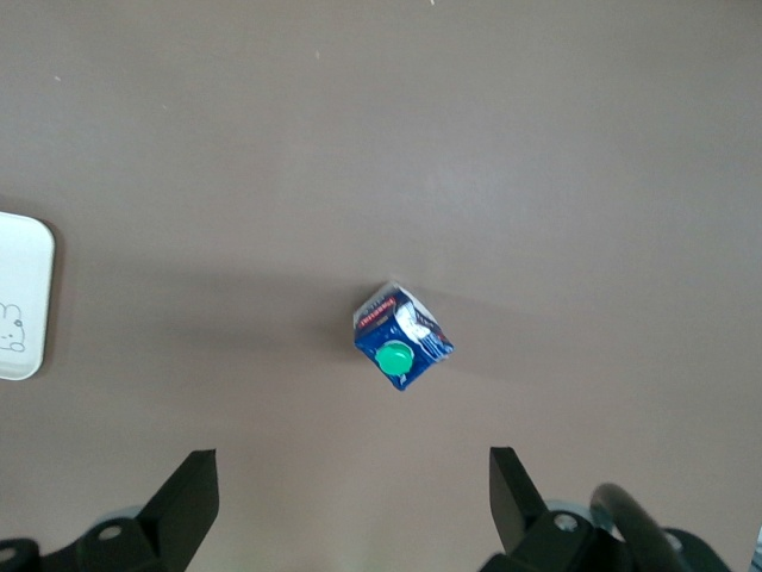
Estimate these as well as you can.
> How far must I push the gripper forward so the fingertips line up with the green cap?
about 240 mm
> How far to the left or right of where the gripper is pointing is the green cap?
right 24 mm
